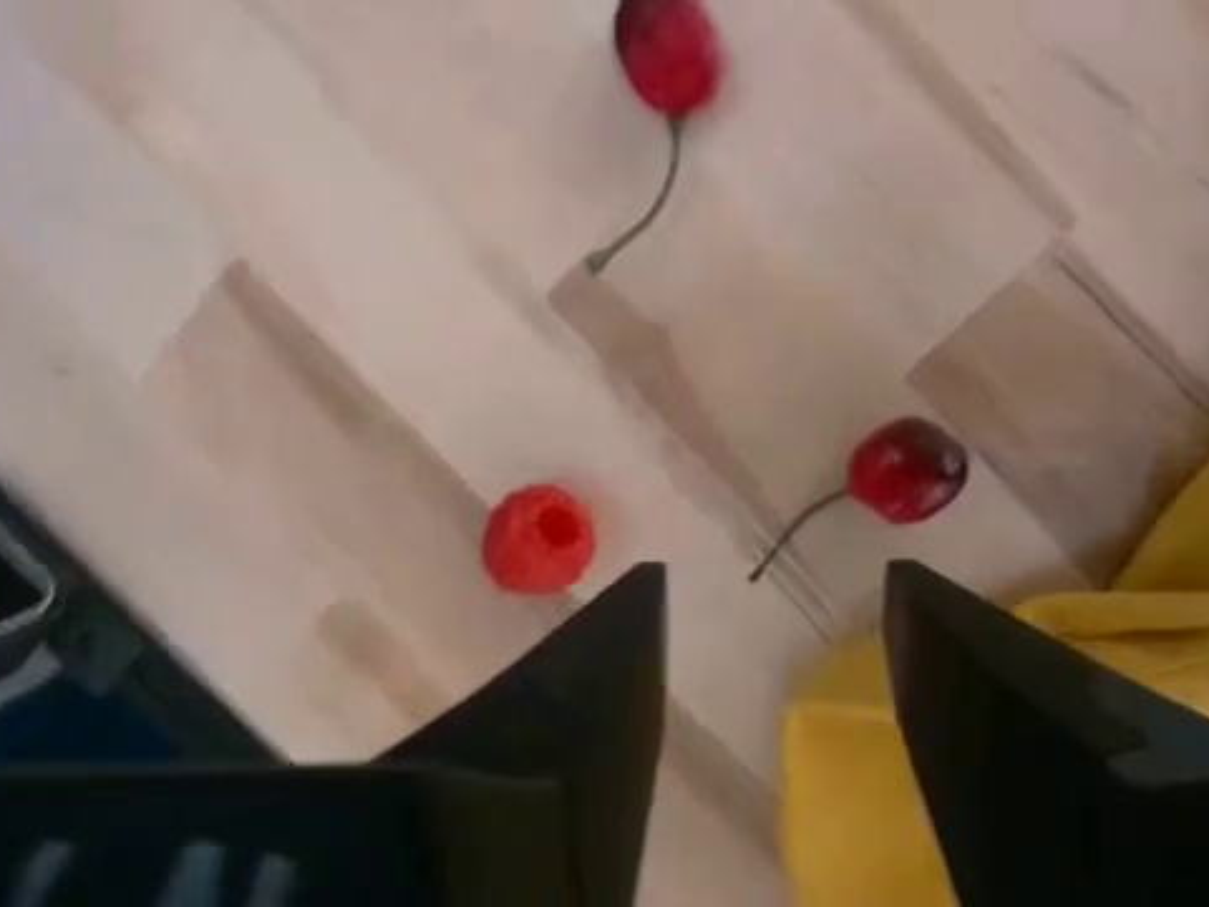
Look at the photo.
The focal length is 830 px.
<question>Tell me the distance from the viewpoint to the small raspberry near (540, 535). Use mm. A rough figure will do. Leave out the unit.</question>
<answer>167</answer>
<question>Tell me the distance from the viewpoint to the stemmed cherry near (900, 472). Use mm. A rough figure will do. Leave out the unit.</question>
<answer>152</answer>
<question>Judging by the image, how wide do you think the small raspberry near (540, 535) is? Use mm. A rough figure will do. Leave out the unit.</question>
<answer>23</answer>
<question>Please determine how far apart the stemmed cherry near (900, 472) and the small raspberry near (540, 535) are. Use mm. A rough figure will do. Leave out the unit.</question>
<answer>72</answer>
